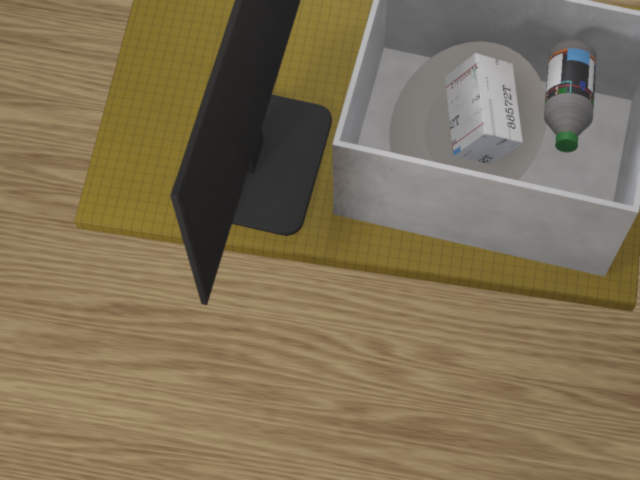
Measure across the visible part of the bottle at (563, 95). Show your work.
Real size ≈ 6.2 cm
Opposite edges: (546, 95), (593, 97)
Size in pixels = √((593 - 546)² + (97 - 95)²) = 47 px
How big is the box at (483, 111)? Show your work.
Real size ≈ 15.2 cm
Opposite edges: (477, 54), (489, 163)
Size in pixels = √((489 - 477)² + (163 - 54)²) = 110 px
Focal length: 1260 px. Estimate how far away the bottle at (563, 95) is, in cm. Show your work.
Distance from the camera = focal length × real size / size in pixels = 1260 × 6.2 / 47 = 166.2 cm
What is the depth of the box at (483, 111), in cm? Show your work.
Distance from the camera = focal length × real size / size in pixels = 1260 × 15.2 / 110 = 174.1 cm
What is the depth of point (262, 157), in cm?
187.0
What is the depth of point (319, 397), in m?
2.449
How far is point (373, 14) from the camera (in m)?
1.718
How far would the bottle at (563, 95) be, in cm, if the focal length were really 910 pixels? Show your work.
Distance from the camera = focal length × real size / size in pixels = 910 × 6.2 / 47 = 120.0 cm
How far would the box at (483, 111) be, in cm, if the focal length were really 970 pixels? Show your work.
Distance from the camera = focal length × real size / size in pixels = 970 × 15.2 / 110 = 134.0 cm
